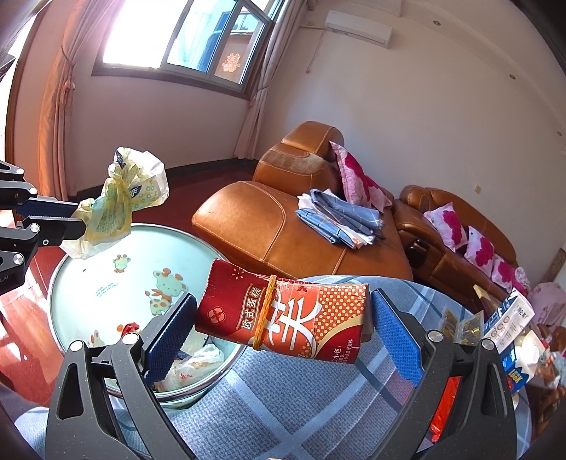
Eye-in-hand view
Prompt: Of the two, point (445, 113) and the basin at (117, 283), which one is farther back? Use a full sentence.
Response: Out of point (445, 113) and the basin at (117, 283), the one further from the camera is point (445, 113).

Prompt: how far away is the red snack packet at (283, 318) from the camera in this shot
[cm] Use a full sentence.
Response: The estimated depth of the red snack packet at (283, 318) from the camera is 10.5 cm.

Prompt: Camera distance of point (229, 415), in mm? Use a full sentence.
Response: Point (229, 415) has a depth from the camera of 103 mm.

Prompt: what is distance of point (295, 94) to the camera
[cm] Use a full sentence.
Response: From where the picture was taken, point (295, 94) is about 228.2 cm away.

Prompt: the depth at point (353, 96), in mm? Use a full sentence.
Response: Seen from the camera, point (353, 96) lies at a depth of 2072 mm.

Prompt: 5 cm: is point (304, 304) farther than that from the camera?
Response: yes

